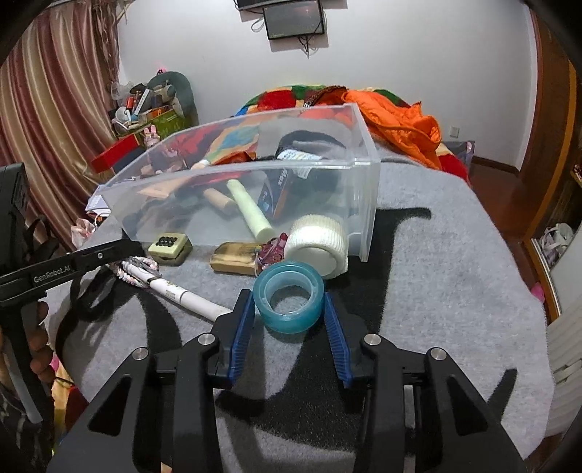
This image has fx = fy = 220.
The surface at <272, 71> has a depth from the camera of 1.343 m.
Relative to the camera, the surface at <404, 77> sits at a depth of 1.150 m.
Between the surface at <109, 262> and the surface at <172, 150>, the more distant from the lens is the surface at <172, 150>.
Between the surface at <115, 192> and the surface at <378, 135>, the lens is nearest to the surface at <115, 192>.
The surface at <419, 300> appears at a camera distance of 0.125 m.
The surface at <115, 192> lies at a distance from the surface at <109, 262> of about 0.066 m.
